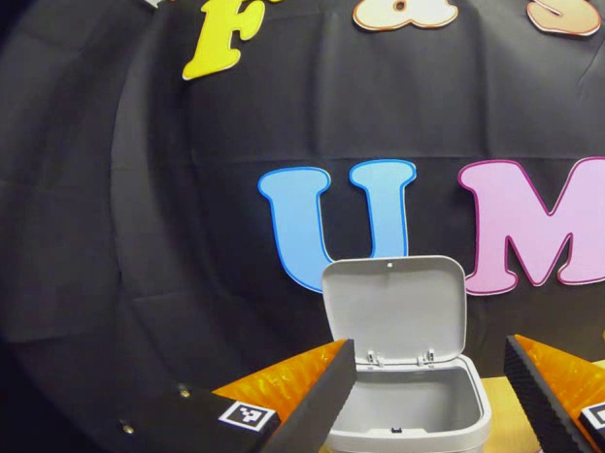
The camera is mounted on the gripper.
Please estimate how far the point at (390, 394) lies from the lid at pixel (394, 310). 9 in
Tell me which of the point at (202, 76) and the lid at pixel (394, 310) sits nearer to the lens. the lid at pixel (394, 310)
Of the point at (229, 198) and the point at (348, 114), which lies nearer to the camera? the point at (348, 114)
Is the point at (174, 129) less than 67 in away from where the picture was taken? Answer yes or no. yes
